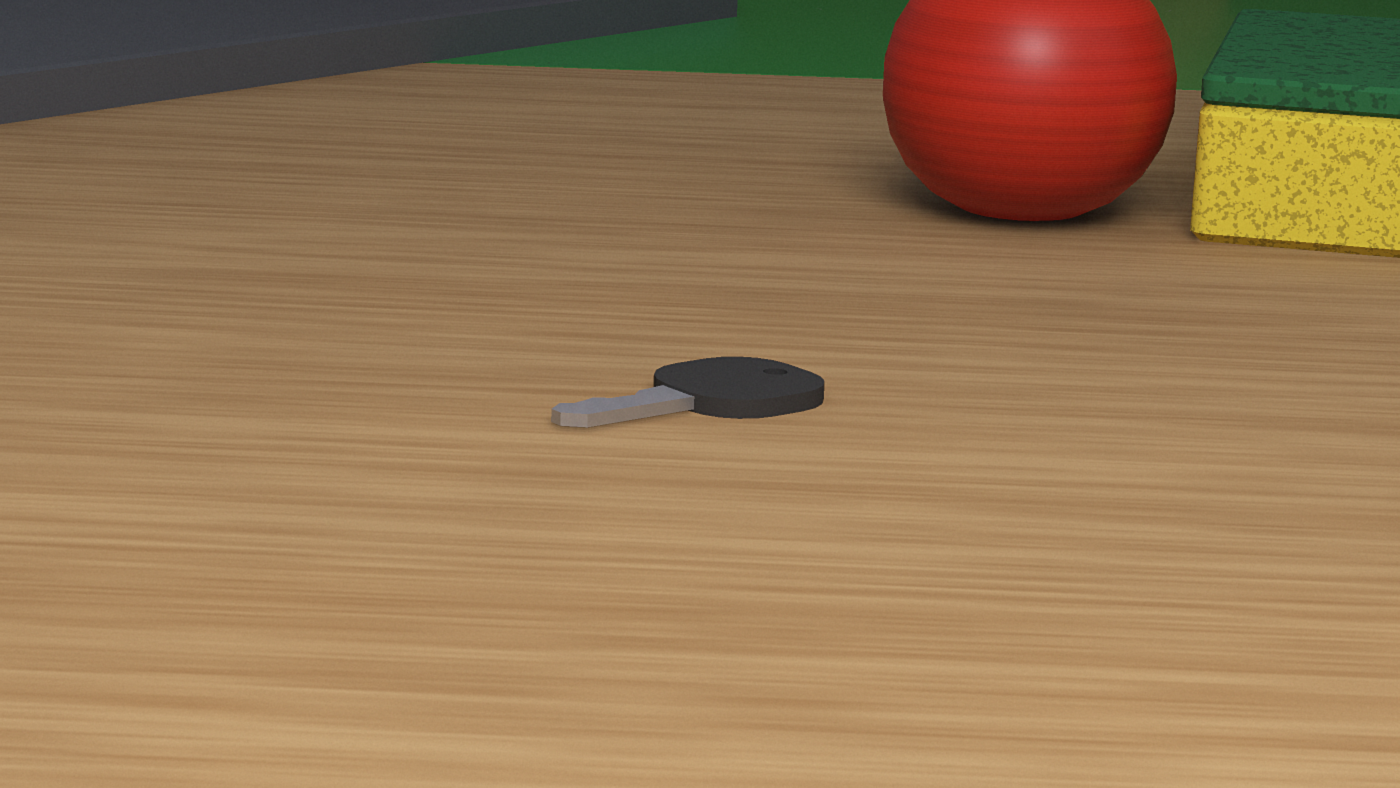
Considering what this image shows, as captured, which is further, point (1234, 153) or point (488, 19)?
point (488, 19)

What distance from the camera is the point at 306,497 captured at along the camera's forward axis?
0.43 meters

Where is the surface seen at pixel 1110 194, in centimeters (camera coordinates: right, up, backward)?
(8.3, 4.1, -62.1)

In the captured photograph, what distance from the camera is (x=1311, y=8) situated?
98.0 centimetres

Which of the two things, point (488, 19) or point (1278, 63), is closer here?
point (1278, 63)

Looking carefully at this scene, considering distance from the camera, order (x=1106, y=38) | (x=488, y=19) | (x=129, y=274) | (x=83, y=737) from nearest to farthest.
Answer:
(x=83, y=737) < (x=129, y=274) < (x=1106, y=38) < (x=488, y=19)

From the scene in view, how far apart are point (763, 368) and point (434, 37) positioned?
0.34 metres

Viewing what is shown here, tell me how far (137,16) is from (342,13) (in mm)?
58

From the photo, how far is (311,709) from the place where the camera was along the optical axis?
34.8cm

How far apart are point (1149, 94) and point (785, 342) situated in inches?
4.92

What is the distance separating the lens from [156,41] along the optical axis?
803mm

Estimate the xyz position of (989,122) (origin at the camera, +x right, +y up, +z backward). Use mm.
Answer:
(57, 54, -604)

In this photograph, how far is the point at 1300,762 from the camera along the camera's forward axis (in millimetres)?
344

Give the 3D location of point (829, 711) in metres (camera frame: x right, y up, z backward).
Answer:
(0.015, -0.037, -0.354)

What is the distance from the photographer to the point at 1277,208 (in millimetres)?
613

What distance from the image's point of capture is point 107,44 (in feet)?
2.61

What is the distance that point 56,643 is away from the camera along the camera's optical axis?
366 millimetres

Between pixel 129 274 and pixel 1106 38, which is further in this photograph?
pixel 1106 38

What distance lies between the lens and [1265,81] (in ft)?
2.00

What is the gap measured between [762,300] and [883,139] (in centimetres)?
17.4

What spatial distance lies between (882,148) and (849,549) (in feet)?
1.00

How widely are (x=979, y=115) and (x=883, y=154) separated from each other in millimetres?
98

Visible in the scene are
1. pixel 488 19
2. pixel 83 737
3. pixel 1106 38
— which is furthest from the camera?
pixel 488 19
